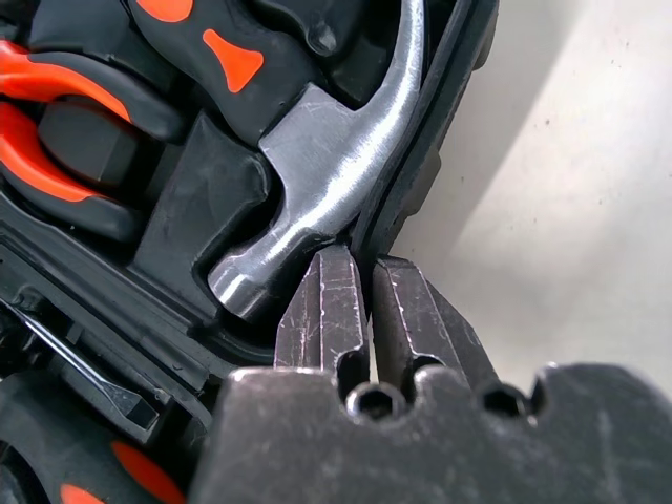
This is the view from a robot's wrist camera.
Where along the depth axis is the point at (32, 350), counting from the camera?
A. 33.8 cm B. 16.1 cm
B.
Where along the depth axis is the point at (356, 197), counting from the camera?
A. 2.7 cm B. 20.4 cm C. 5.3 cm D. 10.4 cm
D.
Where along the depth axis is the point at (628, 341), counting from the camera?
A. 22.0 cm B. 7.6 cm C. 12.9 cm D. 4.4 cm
C.
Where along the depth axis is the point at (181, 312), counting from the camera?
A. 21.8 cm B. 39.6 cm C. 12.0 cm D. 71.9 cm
C.
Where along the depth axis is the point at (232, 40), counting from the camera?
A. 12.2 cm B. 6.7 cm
A.
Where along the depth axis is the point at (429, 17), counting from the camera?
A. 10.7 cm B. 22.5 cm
A.
